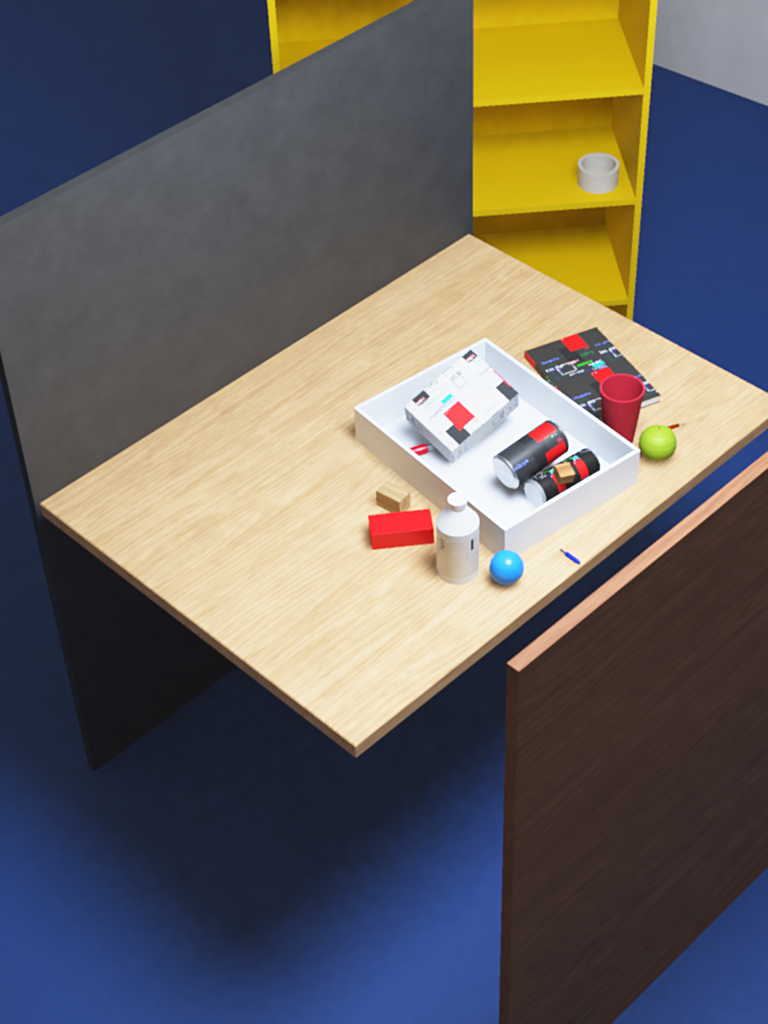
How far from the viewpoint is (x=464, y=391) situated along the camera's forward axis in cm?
315.3

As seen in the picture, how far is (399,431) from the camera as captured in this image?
3232mm

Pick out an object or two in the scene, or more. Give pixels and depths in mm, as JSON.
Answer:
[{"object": "can", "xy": [548, 484], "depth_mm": 3048}]

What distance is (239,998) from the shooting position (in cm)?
324.3

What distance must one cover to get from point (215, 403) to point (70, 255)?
0.50 metres

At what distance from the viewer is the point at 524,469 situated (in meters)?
3.04

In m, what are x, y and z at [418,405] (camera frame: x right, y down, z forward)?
(0.060, -0.184, 3.149)

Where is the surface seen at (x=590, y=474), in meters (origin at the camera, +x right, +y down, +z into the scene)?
(0.350, -0.064, 3.091)

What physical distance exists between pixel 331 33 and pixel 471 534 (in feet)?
5.20

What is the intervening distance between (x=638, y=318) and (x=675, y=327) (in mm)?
98

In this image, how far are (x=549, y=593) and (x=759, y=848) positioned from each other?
2.413 ft

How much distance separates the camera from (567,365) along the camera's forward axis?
333.1 centimetres

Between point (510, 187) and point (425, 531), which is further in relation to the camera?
point (510, 187)

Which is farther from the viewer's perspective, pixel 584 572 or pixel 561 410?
pixel 561 410

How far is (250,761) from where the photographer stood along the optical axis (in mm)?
3631

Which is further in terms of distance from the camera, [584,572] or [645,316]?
[645,316]

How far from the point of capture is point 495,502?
121.71 inches

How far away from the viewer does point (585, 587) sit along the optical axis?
394.9 cm
